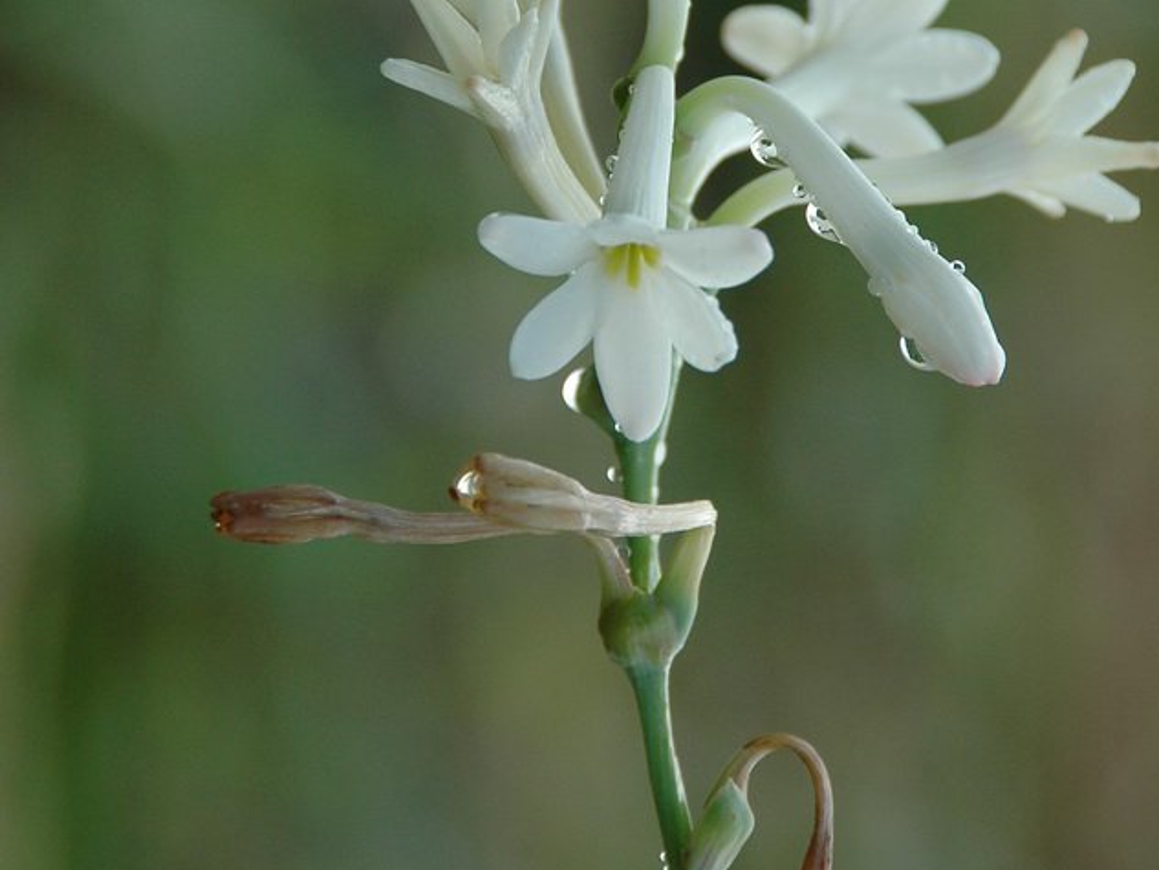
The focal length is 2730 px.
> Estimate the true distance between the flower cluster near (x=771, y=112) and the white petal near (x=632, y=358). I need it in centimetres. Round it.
4 cm
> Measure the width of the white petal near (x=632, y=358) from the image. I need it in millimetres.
8 mm
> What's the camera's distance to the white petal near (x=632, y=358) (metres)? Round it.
0.29 m
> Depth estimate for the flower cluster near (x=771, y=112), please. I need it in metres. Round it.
0.32 m
